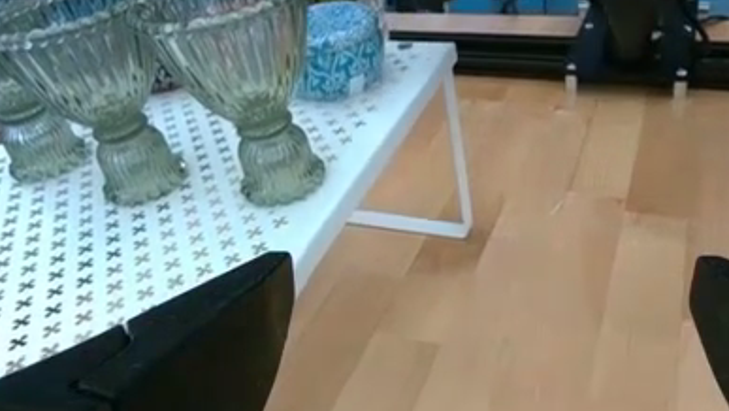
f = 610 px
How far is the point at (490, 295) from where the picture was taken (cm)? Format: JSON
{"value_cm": 42.1}
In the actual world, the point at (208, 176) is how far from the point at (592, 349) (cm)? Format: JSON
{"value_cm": 24.8}
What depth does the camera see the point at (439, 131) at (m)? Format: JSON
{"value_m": 0.607}
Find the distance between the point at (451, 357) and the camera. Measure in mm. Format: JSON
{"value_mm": 387}
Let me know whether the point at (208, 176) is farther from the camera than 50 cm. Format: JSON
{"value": false}
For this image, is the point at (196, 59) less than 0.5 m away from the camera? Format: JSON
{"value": true}
